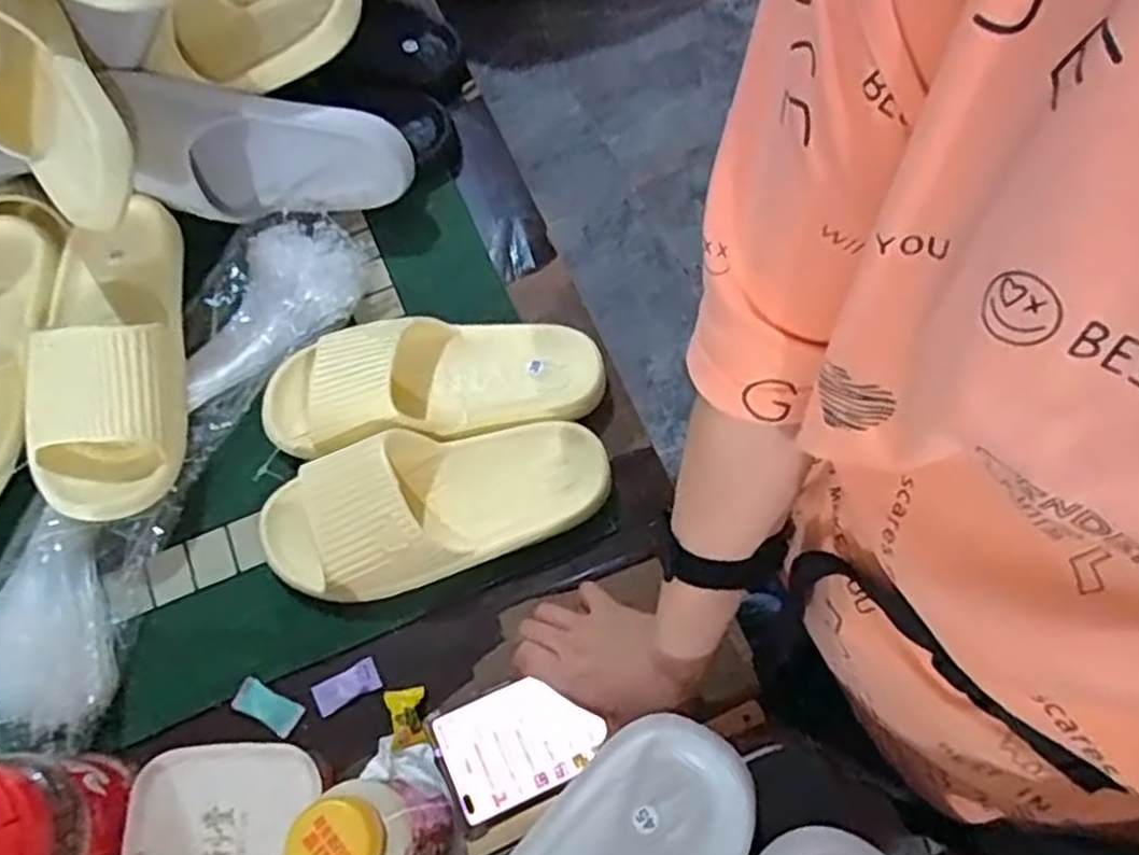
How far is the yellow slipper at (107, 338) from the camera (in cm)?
57.1
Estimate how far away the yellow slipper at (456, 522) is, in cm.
54.0
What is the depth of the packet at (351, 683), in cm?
53.8
